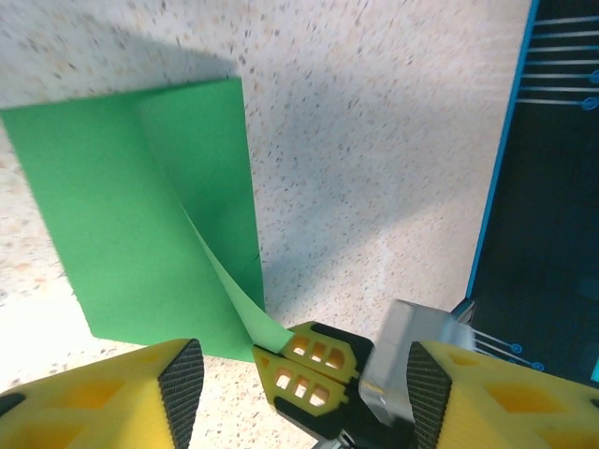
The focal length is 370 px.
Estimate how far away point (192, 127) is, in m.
0.173
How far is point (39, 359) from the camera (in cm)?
15.1
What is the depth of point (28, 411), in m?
0.059
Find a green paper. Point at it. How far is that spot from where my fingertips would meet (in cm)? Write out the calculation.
Where the fingertips would meet: at (304, 357), depth ≈ 9.3 cm
Green paper: at (140, 178), depth ≈ 16.2 cm
Forward = object depth - fingertip depth = 16.2 - 9.3 = 6.9 cm
Right of the fingertips ≈ -7.2 cm
Down from the fingertips ≈ -5.5 cm
Straight-line distance = √(forward² + right² + down²) = √(6.9² + (-7.2)² + (-5.5)²) = 11.4 cm
